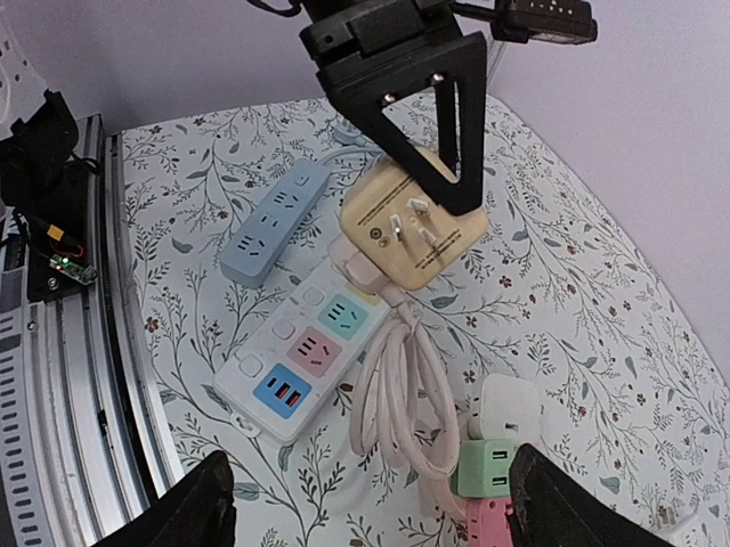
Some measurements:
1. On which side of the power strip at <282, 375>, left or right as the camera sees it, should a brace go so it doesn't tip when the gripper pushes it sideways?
Left
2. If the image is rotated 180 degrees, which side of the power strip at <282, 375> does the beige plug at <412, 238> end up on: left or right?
Left
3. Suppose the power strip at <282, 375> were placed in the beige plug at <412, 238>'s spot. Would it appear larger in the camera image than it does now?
Yes
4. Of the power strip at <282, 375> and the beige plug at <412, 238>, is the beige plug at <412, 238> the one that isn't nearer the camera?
No
